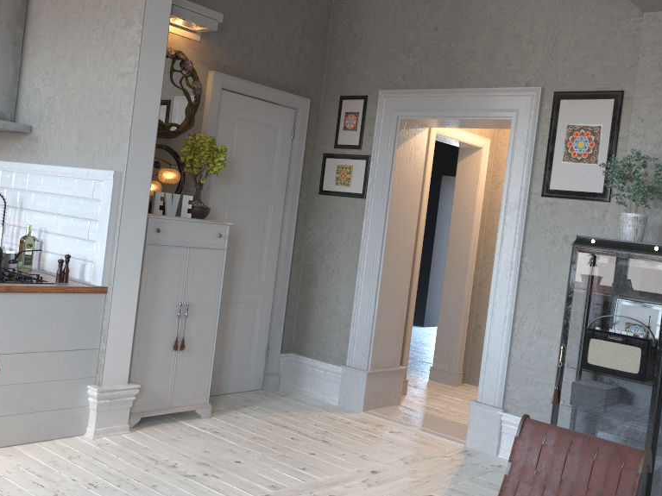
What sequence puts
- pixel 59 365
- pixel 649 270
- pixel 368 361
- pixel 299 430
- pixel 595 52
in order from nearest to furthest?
pixel 649 270 → pixel 59 365 → pixel 595 52 → pixel 299 430 → pixel 368 361

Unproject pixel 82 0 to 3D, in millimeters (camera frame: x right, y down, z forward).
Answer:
(-1528, -1529, 4827)

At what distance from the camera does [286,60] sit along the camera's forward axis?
230 inches

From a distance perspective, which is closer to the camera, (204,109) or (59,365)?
(59,365)

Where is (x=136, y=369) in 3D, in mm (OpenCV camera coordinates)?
(-1155, 726, 4676)

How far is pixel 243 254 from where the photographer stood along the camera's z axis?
5.71 metres

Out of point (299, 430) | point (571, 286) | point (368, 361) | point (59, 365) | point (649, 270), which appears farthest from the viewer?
point (368, 361)

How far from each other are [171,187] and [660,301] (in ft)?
10.4

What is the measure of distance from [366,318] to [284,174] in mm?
1277

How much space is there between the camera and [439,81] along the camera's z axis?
538 cm

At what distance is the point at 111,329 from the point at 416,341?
223 inches

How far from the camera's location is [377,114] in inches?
225

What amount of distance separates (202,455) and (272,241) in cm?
200

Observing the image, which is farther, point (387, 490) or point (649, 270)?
point (387, 490)

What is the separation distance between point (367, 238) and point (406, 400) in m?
1.44

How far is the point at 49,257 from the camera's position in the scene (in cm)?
483

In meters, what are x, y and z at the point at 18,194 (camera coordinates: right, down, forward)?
(-2.03, -0.35, 5.14)

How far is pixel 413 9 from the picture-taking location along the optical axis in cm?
557

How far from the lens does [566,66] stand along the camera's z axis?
4734 mm

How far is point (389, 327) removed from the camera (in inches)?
228

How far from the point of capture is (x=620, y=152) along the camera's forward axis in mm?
4469

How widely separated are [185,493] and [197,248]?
1.66 meters

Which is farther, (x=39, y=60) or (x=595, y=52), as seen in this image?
(x=39, y=60)
